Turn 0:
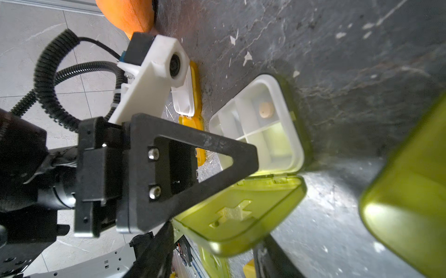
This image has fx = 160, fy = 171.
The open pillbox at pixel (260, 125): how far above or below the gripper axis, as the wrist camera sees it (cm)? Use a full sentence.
Looking through the wrist camera, the vertical separation between the gripper's forward line and the open pillbox at pixel (260, 125) is 4.0 centimeters up.
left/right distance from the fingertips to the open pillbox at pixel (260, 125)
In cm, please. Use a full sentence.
The lateral shift required before the jaws line up with the open pillbox at pixel (260, 125) is 3.7 centimeters to the right.
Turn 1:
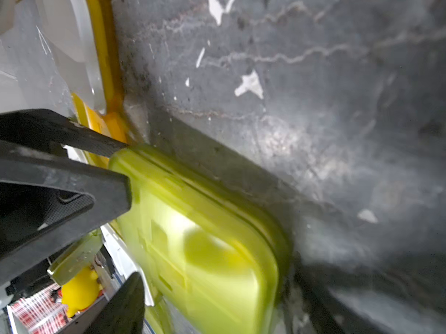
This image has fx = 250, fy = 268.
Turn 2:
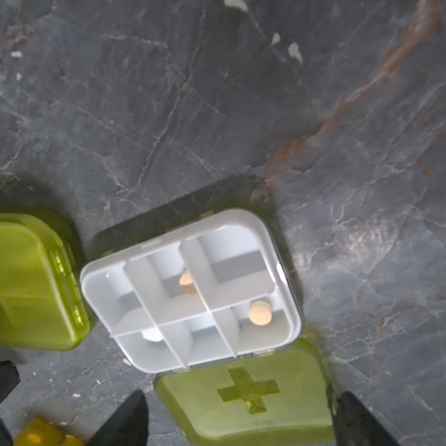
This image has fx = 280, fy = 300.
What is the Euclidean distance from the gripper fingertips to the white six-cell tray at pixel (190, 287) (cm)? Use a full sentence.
The straight-line distance between the gripper tips and the white six-cell tray at pixel (190, 287) is 5.8 centimeters.
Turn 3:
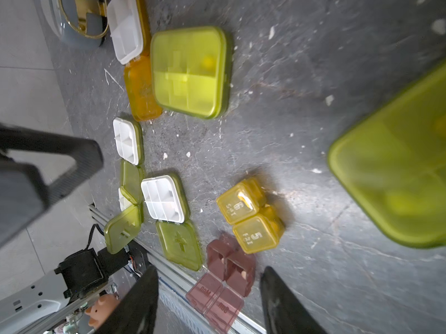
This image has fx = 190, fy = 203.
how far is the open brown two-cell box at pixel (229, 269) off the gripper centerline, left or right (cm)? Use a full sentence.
I need to move sideways to line up with the open brown two-cell box at pixel (229, 269), and the move is 1.8 centimeters to the right.
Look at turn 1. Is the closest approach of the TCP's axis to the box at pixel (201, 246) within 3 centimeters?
yes
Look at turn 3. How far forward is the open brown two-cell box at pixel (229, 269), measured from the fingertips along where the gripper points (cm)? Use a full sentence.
The forward distance from the fingertips along the tool axis to the open brown two-cell box at pixel (229, 269) is 8.1 centimeters.
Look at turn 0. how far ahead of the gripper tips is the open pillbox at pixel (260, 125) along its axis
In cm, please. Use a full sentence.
The open pillbox at pixel (260, 125) lies ahead of the gripper tips, along the gripper axis, by 5.8 centimeters.
